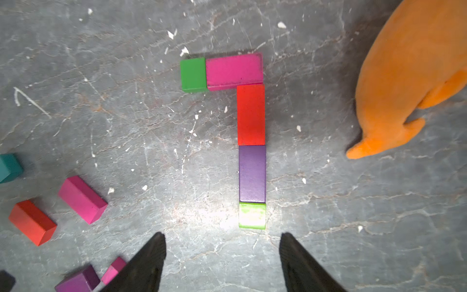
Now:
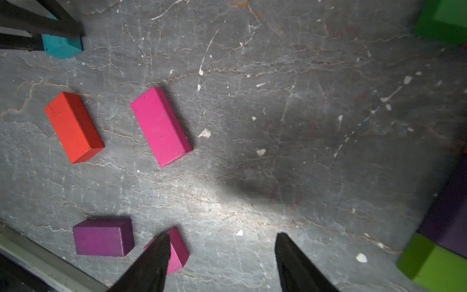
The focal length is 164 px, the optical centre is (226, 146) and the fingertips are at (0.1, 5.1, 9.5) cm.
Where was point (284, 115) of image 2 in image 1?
[147, 161]
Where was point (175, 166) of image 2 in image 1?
[102, 217]
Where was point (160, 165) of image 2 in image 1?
[89, 223]
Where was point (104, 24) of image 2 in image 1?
[27, 149]
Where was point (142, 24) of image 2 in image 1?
[49, 141]
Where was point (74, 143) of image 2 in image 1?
[34, 232]
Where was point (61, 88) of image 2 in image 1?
[16, 200]
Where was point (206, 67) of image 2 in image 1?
[95, 151]
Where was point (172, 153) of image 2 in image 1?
[91, 213]
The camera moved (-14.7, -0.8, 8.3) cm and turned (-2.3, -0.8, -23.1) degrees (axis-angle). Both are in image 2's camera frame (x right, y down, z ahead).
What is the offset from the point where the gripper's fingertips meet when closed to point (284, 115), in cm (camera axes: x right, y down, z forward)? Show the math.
Same point in image 1: (147, 161)
Lens distortion: small
With the camera's turn undone = (147, 161) rotated by (2.3, 0.8, 23.1) degrees = (151, 123)
Shift in x = 151 − 284 = -133 px
Pixels from centre = 151 − 226 = -75 px
Depth = (focal length × move right − pixels from centre × move ahead) / shift = (164 × (-14.7) − (-75) × 8.3) / (-133) = (-2410.8 − (-622.5)) / (-133) = -1788.3 / (-133) = 13.4 cm
Right of the camera ≈ 4.8 cm
Down from the camera ≈ -2.4 cm
From the fingertips = (right, down, depth) − fingertips = (4.8, -2.4, 13.4) − (0.1, 5.1, 9.5) = (4.7, -7.5, 3.9) cm
If I closed now, would that point be between the fingertips? no
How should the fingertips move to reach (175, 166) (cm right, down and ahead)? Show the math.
Same point in image 1: (102, 217)
Lens distortion: small
With the camera's turn undone = (102, 217) rotated by (2.3, 0.8, 23.1) degrees = (91, 156)
Shift in x = 91 − 175 = -84 px
Pixels from centre = 91 − 226 = -135 px
Depth = (focal length × move right − pixels from centre × move ahead) / shift = (164 × (-14.7) − (-135) × 8.3) / (-84) = (-2410.8 − (-1120.5)) / (-84) = -1290.3 / (-84) = 15.4 cm
Right of the camera = (x − centre x) × depth / focal length = (175 − 226) × 15.4 / 164 = -4.8 cm
Down from the camera = (y − centre y) × depth / focal length = (166 − 146) × 15.4 / 164 = 1.9 cm
From the fingertips = (right, down, depth) − fingertips = (-4.8, 1.9, 15.4) − (0.1, 5.1, 9.5) = (-4.9, -3.2, 5.9) cm
If I closed now, would that point be between the fingertips? no
